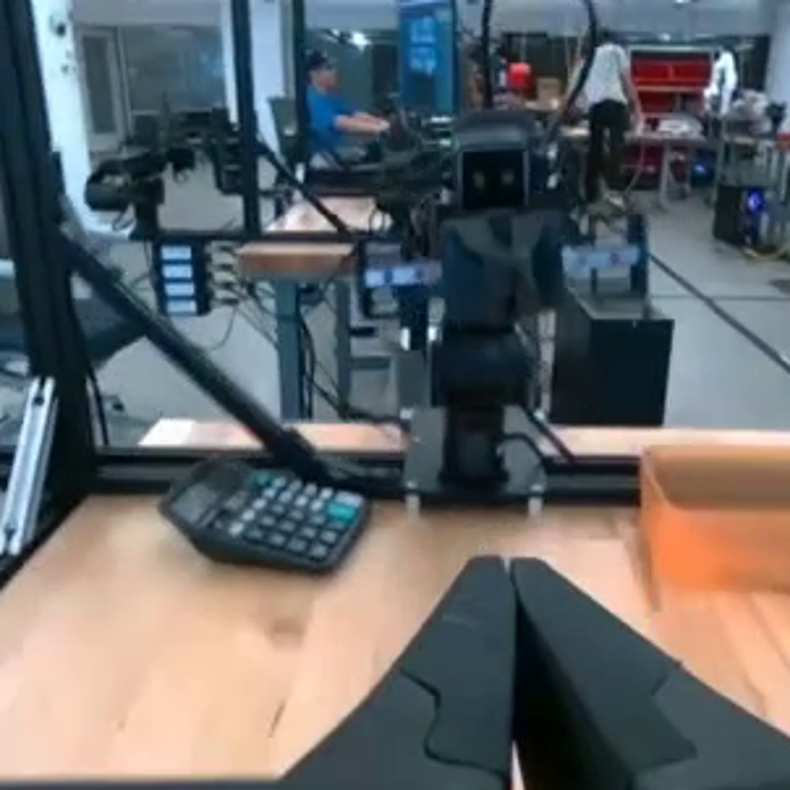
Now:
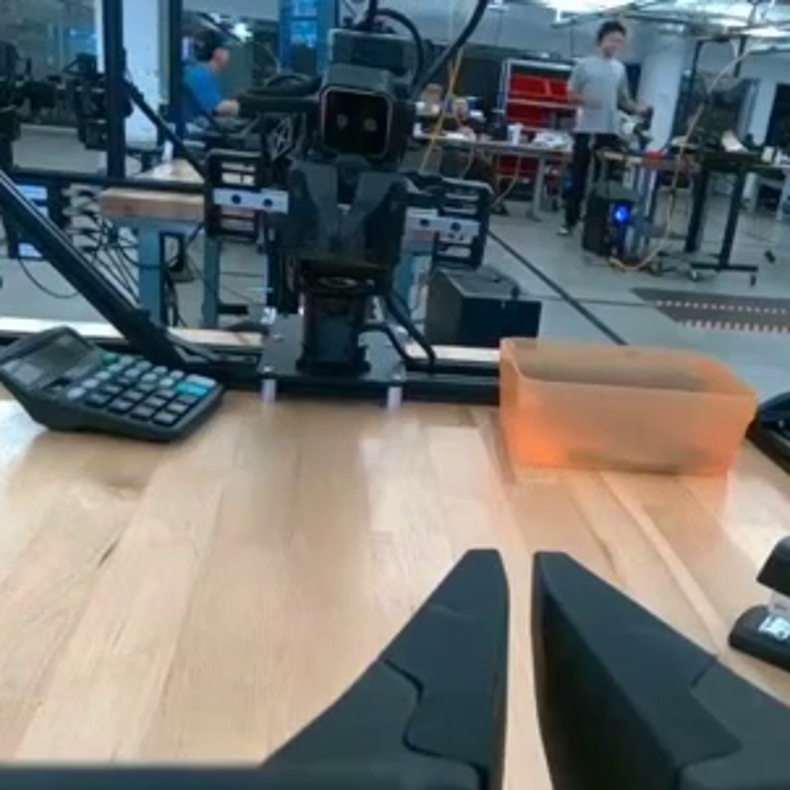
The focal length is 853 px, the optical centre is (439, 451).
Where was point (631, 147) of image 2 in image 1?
[763, 129]
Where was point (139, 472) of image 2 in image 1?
[298, 612]
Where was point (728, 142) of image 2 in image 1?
out of view
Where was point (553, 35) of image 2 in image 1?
[674, 13]
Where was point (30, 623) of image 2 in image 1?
out of view
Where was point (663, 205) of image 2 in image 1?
out of view
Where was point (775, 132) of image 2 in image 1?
out of view
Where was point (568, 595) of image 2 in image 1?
on the gripper
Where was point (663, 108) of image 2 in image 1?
out of view
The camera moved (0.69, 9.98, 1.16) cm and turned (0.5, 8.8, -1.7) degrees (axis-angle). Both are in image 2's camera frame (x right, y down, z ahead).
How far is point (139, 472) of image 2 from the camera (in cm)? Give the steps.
In image 1: (298, 612)
Lens distortion: small
With the camera's turn undone = (298, 612) rotated by (-0.5, -8.8, 1.7) degrees = (153, 620)
Parallax in y = 620 - 472 = 148 px
Pixels from centre = 620 - 451 = 169 px
Depth = (focal length * move down - pixels from centre * move ahead) / parallax = (853 * 9.98 - 169 * 1.16) / 148 = (8512.94 - 196.04) / 148 = 8316.9 / 148 = 56.2 cm
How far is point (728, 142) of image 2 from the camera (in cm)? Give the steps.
In image 1: out of view, so can't triangulate
Estimated depth ≈ 510.5 cm
